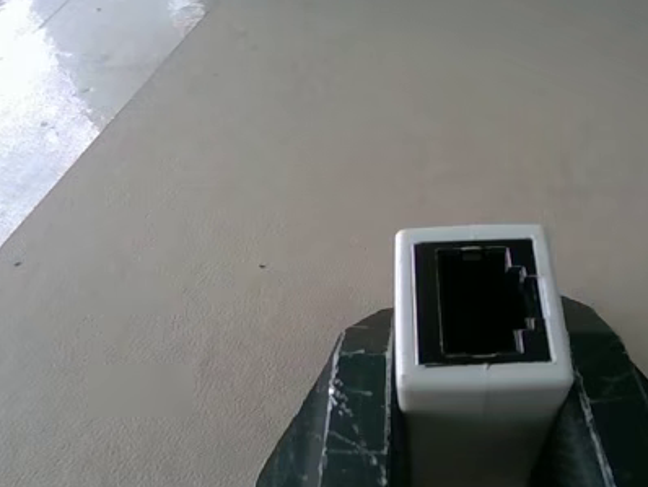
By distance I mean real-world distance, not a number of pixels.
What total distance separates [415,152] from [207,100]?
5.1 cm

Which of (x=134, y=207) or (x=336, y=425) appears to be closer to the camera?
(x=336, y=425)

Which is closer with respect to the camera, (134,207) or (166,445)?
(166,445)

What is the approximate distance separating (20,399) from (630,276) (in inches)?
3.96

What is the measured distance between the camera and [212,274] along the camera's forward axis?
11.6cm

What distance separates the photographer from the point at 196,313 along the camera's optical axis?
111 mm

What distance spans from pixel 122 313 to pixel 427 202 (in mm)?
57

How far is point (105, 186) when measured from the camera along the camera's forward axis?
0.136m

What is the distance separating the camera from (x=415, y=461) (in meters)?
0.074

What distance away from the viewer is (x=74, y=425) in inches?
3.93

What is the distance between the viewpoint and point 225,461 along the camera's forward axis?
0.092 metres

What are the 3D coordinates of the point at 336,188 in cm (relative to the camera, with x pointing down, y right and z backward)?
(-1.1, 0.3, -12.5)

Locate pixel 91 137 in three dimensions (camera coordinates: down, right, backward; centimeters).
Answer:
(-2.3, -5.0, -14.7)

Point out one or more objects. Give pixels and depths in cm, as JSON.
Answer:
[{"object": "white coupler", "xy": [481, 414], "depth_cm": 6.7}]

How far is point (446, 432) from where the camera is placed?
0.228 ft

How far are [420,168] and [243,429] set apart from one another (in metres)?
0.061

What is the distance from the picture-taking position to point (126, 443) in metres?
0.097

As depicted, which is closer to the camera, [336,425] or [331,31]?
[336,425]
